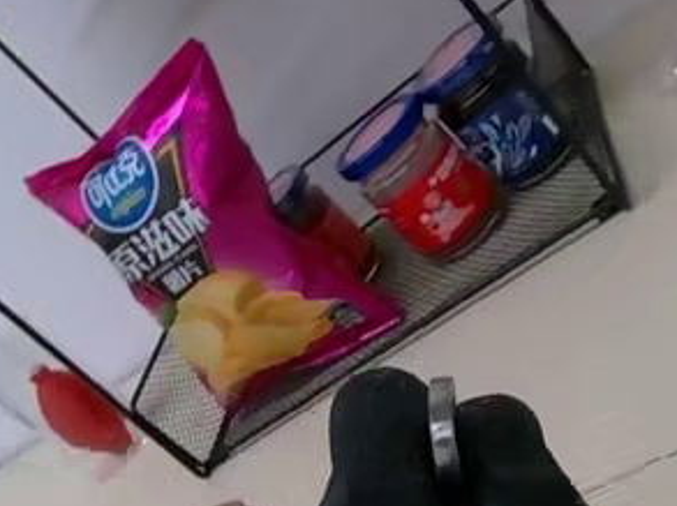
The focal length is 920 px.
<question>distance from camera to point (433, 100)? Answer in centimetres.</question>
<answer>49.0cm.</answer>
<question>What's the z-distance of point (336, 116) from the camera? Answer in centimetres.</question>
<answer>64.4cm.</answer>
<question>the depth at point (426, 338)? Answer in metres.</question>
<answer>0.465m.</answer>
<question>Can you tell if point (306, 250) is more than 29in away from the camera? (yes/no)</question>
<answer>No.</answer>
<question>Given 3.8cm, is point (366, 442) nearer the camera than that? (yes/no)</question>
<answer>No.</answer>
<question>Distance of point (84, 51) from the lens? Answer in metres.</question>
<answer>0.655m.</answer>
